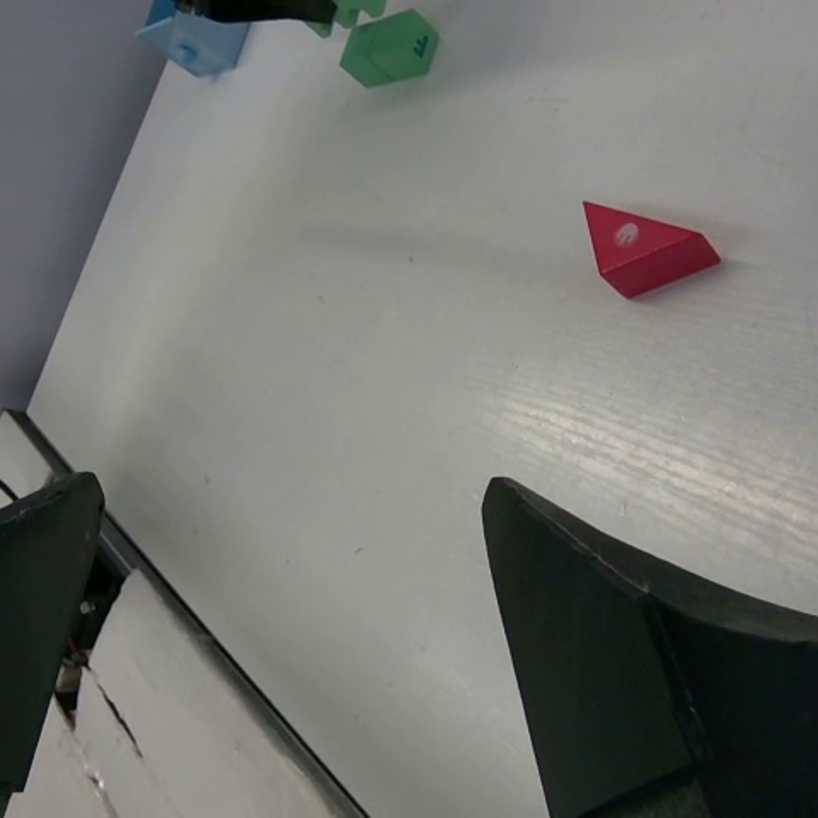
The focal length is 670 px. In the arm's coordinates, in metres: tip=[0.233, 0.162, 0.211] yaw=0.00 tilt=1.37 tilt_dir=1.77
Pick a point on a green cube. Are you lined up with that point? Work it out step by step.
Green cube: pixel (392, 50)
Spot straight below the gripper: (632, 586)
Error right in the image ≈ -0.073 m
Error up in the image ≈ 0.344 m
Image right, in the arm's axes = (cos(yaw), sin(yaw)) = (cos(0.00), sin(0.00)) = (1.000, 0.000)
Image up, in the arm's axes = (-sin(yaw), cos(yaw)) = (0.000, 1.000)
Move = error right × image right + error up × image up = -0.073 × (1.000, 0.000) + 0.344 × (0.000, 1.000) = (-0.073, 0.344) m
Target = tip + move = (0.233, 0.162) + (-0.073, 0.344) = (0.160, 0.506) m
Length of the move = √((-0.073)² + 0.344²) = 0.352 m
Lined up (within 0.02 m)? 0.352 ≥ 0.02, so no
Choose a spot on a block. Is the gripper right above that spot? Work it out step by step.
Block: pixel (643, 254)
Spot straight below the gripper: (632, 586)
Error right in the image ≈ 0.041 m
Error up in the image ≈ 0.128 m
Image right, in the arm's axes = (cos(yaw), sin(yaw)) = (cos(0.00), sin(0.00)) = (1.000, 0.000)
Image up, in the arm's axes = (-sin(yaw), cos(yaw)) = (0.000, 1.000)
Move = error right × image right + error up × image up = 0.041 × (1.000, 0.000) + 0.128 × (0.000, 1.000) = (0.041, 0.128) m
Target = tip + move = (0.233, 0.162) + (0.041, 0.128) = (0.274, 0.290) m
Length of the move = √(0.041² + 0.128²) = 0.134 m
Lined up (within 0.02 m)? 0.134 ≥ 0.02, so no
